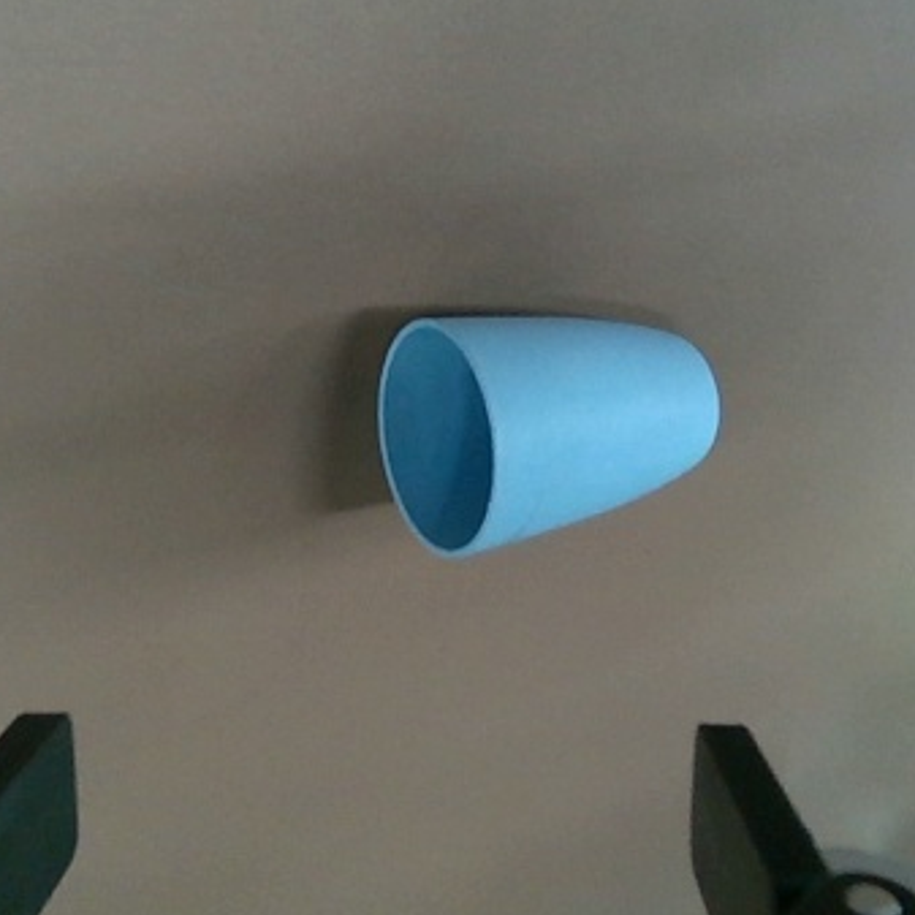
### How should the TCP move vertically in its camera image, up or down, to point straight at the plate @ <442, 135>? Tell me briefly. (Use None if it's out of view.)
None

